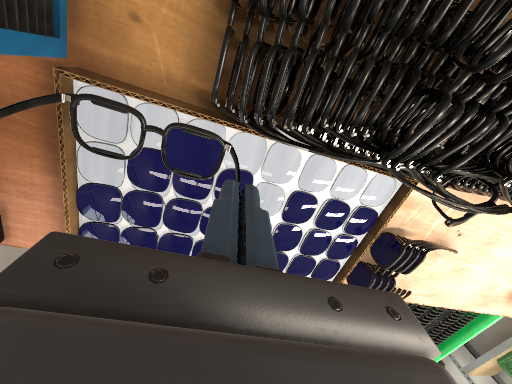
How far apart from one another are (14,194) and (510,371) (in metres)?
2.737

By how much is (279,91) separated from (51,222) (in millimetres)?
319

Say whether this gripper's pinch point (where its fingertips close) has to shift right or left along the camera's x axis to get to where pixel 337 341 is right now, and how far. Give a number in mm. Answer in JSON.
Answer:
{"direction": "right", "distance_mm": 33}

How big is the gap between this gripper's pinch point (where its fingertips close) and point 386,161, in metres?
0.127

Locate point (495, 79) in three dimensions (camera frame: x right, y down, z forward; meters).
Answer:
(0.153, -0.072, 0.137)

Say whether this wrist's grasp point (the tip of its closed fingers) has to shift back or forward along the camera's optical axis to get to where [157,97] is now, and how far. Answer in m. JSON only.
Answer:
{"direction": "forward", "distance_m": 0.049}

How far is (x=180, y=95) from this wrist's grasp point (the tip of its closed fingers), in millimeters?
141

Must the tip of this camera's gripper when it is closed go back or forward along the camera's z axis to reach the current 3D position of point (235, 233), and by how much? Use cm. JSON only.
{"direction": "back", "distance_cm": 5.4}

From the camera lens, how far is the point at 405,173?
270 mm

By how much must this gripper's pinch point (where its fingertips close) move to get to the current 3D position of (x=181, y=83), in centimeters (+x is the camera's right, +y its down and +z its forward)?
(-6.3, -11.2, 6.6)

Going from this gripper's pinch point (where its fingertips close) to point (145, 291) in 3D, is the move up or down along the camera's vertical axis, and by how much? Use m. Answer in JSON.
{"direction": "down", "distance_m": 0.021}

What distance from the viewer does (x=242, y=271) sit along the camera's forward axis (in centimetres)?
6.4

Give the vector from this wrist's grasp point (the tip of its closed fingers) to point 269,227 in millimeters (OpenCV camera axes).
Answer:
(19, 17, -42)

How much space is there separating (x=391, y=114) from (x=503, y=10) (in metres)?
0.087

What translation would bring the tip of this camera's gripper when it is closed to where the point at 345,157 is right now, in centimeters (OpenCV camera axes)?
(9.3, -3.3, 4.2)

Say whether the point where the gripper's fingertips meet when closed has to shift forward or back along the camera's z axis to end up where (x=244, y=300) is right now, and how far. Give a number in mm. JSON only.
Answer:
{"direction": "back", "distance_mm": 97}

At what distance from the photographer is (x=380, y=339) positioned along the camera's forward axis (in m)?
0.058

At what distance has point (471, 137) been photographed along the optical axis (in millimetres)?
164

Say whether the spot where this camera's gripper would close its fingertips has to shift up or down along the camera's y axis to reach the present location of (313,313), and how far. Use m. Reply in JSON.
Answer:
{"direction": "down", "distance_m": 0.031}

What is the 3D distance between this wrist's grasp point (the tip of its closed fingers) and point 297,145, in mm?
80
